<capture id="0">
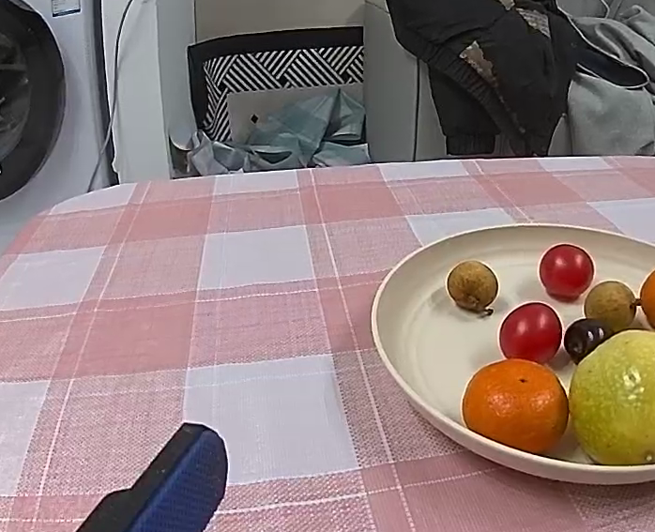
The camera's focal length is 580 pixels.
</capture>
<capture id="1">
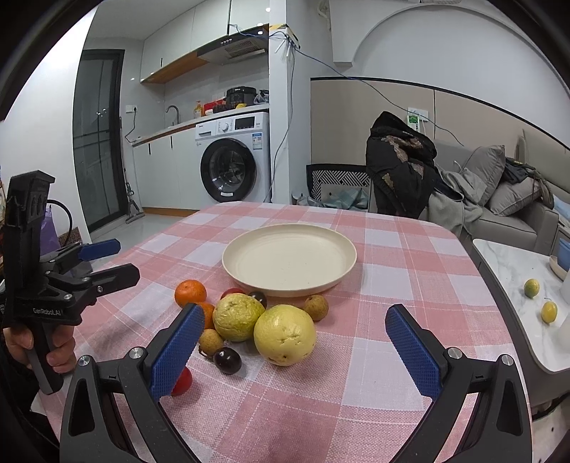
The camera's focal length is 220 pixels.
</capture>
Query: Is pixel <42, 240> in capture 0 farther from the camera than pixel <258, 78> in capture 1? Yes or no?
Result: No
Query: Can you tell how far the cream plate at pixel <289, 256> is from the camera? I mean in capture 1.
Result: 0.346 metres
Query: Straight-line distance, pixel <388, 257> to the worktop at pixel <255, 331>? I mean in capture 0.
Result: 0.106 metres
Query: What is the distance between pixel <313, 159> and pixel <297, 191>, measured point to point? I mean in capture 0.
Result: 1.167 metres
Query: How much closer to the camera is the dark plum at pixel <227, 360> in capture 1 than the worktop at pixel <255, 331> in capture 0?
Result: 0.143 metres
